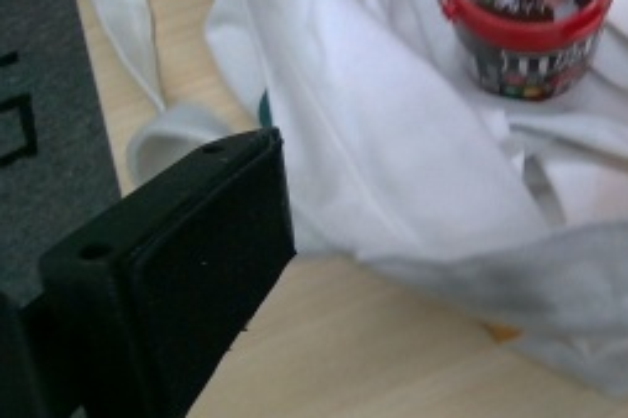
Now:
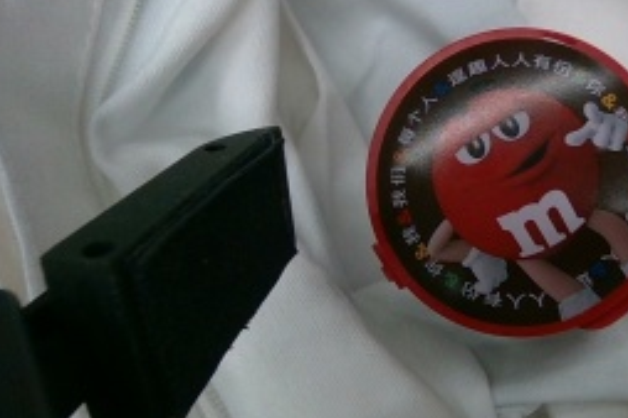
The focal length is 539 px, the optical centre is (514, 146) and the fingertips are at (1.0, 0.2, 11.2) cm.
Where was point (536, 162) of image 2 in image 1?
out of view
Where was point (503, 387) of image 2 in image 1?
[515, 115]
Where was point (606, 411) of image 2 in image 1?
[583, 167]
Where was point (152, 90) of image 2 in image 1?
out of view
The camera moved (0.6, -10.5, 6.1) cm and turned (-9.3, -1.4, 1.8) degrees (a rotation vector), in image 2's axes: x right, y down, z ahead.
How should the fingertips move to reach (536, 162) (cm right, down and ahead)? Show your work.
Same point in image 1: out of view, so can't triangulate
Depth: about 10.9 cm
Right of the camera = (x - centre x) * depth / focal length = (536 - 514) * 10.9 / 539 = 0.4 cm
Down from the camera = (y - centre y) * depth / focal length = (162 - 146) * 10.9 / 539 = 0.3 cm
From the fingertips = (right, down, depth) - fingertips = (0.4, 0.3, 10.9) - (1.0, 0.2, 11.2) = (-0.6, 0.1, -0.3) cm
Would closing now pinch that exact spot? yes
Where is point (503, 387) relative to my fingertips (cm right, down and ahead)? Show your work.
Same point in image 1: (515, 115)
Lens distortion: small
Corrected for the turn = (515, 115) rotated by (9.3, 1.4, -1.8) degrees = (526, 25)
Shift in y = 25 - 387 = -362 px
Pixels from centre = 25 - 146 = -121 px
Depth = (focal length * move down - pixels from centre * move ahead) / shift = (539 * (-10.5) - (-121) * 6.1) / (-362) = (-5659.5 - (-738.1)) / (-362) = -4921.4 / (-362) = 13.6 cm
Right of the camera = (x - centre x) * depth / focal length = (503 - 514) * 13.6 / 539 = -0.3 cm
Down from the camera = (y - centre y) * depth / focal length = (387 - 146) * 13.6 / 539 = 6.1 cm
From the fingertips = (right, down, depth) - fingertips = (-0.3, 6.1, 13.6) - (1.0, 0.2, 11.2) = (-1.3, 5.9, 2.4) cm
Would closing now pinch that exact spot? no
